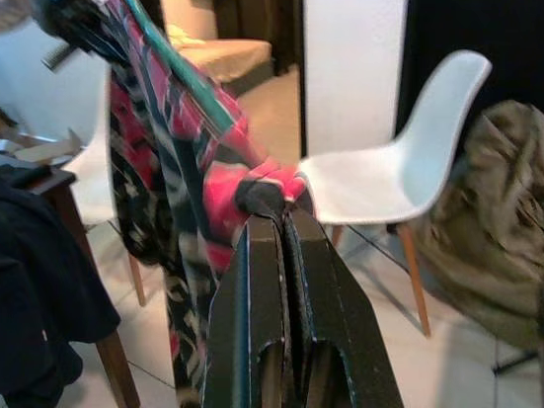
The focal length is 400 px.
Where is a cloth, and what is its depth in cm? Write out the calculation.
Location: (488, 240)
Edge pixels: (465, 312), (531, 107)
Size in the image = sqrt((531 - 465)^2 + (312 - 107)^2) = 215 px
Physical size: about 57.9 cm
Distance from the camera = focal length * physical size / size in the image = 400 * 57.9 / 215 = 107.7 cm
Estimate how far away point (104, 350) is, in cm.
89.0
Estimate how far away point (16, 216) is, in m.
0.633
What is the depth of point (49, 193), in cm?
71.9
